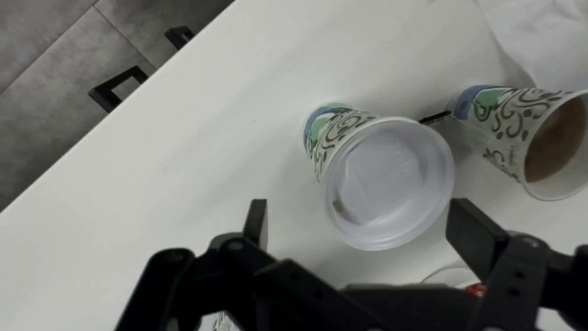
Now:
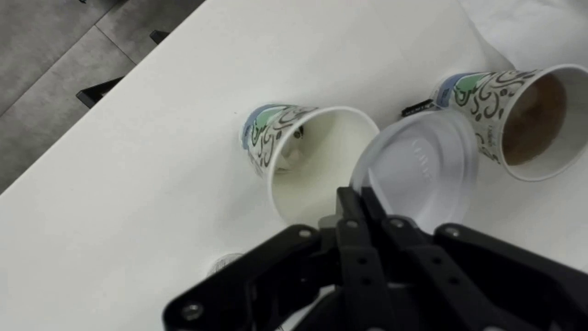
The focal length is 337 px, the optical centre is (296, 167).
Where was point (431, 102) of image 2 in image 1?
[449, 114]
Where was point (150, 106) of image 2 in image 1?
[169, 113]
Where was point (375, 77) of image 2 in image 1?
[395, 87]
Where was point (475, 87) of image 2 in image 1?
[496, 103]
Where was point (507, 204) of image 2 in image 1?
[513, 211]
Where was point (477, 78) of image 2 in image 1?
[499, 94]
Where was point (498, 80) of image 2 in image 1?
[521, 98]
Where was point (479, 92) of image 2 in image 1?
[501, 109]
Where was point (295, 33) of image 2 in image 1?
[317, 42]
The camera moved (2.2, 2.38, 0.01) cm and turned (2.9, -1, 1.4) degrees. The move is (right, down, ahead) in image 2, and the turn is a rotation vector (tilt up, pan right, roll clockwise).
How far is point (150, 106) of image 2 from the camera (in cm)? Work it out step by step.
Match in image 1: (169, 113)
Lens distortion: small
With the camera's turn undone = (169, 113) rotated by (-2.9, 1, -1.4) degrees = (175, 134)
Shift in y = 134 - 106 = 28 px
Pixels from centre = 134 - 167 = -33 px
Depth = (focal length * move down - pixels from centre * move ahead) / shift = (337 * 2.38 - (-33) * 0.01) / 28 = (802.06 - (-0.33)) / 28 = 802.39 / 28 = 28.7 cm
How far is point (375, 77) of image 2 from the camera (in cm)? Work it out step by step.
Match in image 1: (395, 87)
Lens distortion: small
With the camera's turn undone = (395, 87) rotated by (-2.9, 1, -1.4) degrees = (399, 102)
Shift in y = 102 - 77 = 25 px
Pixels from centre = 102 - 167 = -65 px
Depth = (focal length * move down - pixels from centre * move ahead) / shift = (337 * 2.38 - (-65) * 0.01) / 25 = (802.06 - (-0.65)) / 25 = 802.71 / 25 = 32.1 cm
